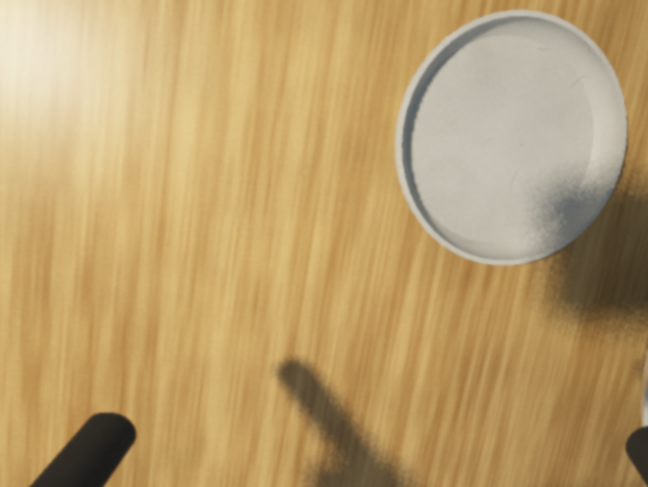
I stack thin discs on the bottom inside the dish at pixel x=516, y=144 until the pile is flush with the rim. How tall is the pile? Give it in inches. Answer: 0.4 inches
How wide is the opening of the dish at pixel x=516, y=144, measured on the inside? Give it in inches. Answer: 3.2 inches
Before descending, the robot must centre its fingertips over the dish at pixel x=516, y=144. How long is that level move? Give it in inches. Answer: 3.4 inches
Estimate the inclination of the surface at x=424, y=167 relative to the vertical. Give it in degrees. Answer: 90 deg
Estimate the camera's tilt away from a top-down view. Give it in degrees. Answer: 14 deg
